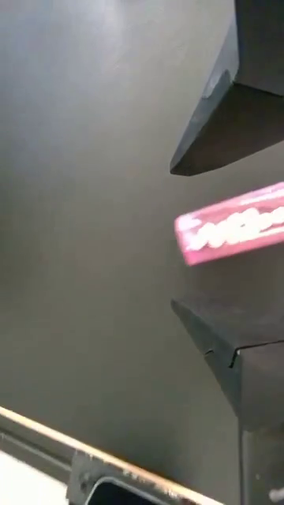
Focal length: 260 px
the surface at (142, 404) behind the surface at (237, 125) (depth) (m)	0.050
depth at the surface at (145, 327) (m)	0.130
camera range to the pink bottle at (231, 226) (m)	0.109
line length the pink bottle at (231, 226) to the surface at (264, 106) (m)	0.049
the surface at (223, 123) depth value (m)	0.077
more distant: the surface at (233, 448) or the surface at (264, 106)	surface at (233, 448)
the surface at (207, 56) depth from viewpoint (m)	0.131
